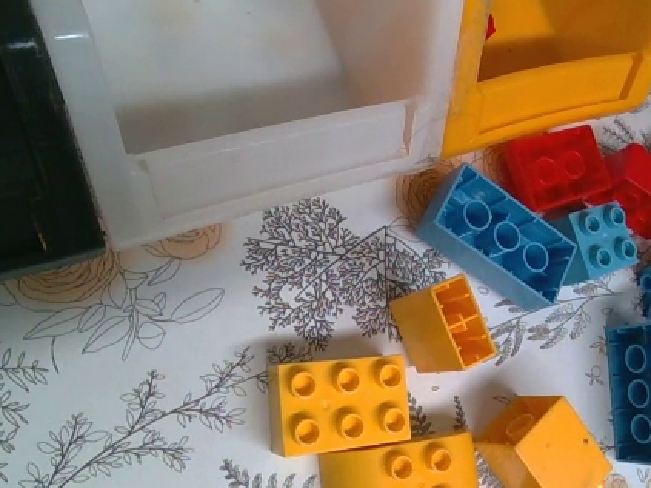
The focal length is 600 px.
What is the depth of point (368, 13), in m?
0.221
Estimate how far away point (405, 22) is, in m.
0.204
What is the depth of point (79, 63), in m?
0.142
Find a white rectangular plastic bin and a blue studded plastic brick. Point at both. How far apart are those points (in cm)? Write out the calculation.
White rectangular plastic bin: at (243, 70), depth ≈ 23.2 cm
Blue studded plastic brick: at (473, 220), depth ≈ 25.4 cm
Gap across the image ≈ 10.7 cm
Depth gap = 25.4 - 23.2 = 2.2 cm
Distance = √(gap across the image² + depth gap²) = √(10.7² + 2.2²) = 10.9 cm
